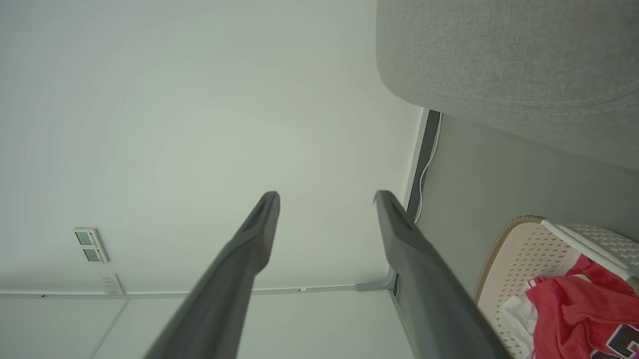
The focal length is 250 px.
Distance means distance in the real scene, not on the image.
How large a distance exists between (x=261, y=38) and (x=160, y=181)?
564mm

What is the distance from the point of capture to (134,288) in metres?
1.012

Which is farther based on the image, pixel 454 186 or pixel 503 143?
pixel 454 186

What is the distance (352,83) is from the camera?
772mm

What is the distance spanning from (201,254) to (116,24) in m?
0.805

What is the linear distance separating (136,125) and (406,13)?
2.564 ft

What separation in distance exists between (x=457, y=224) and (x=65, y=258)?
1.373 metres

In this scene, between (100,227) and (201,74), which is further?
(100,227)

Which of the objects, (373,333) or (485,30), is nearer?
(485,30)

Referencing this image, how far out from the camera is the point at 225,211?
918 millimetres

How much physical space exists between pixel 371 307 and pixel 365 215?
0.369m

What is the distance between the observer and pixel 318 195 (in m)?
0.960

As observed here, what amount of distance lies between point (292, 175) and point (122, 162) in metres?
0.544

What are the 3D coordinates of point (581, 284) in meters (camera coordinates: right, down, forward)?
(0.377, 0.153, 0.333)

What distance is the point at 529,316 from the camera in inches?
17.03

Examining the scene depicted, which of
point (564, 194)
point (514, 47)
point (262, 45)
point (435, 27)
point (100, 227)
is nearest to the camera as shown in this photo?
point (514, 47)

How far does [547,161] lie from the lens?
17.08 inches

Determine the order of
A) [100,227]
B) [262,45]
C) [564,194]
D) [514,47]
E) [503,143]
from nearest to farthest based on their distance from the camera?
[514,47], [564,194], [503,143], [262,45], [100,227]

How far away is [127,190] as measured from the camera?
2.626 ft

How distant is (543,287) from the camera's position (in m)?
0.369

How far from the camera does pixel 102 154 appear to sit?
2.392ft

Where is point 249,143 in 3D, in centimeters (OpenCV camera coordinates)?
(-23.4, -11.8, 81.2)

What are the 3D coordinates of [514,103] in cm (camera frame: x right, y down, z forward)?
(14.4, -5.6, 17.7)
